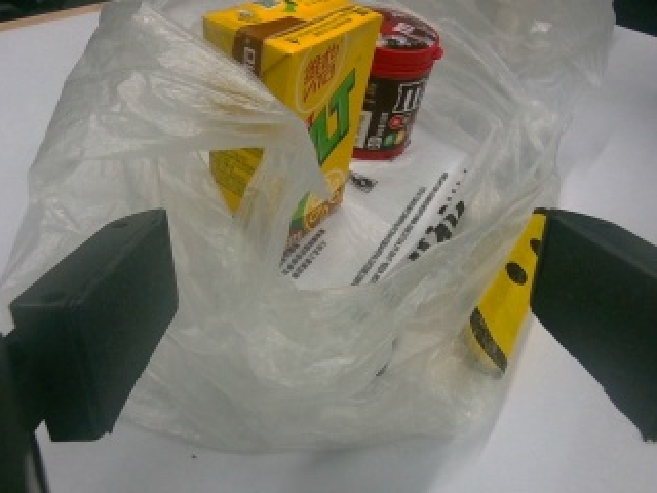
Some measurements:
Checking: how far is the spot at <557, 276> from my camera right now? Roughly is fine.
9 centimeters
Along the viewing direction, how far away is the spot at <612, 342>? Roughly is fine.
8 centimeters
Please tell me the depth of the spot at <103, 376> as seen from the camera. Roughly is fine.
7 centimeters
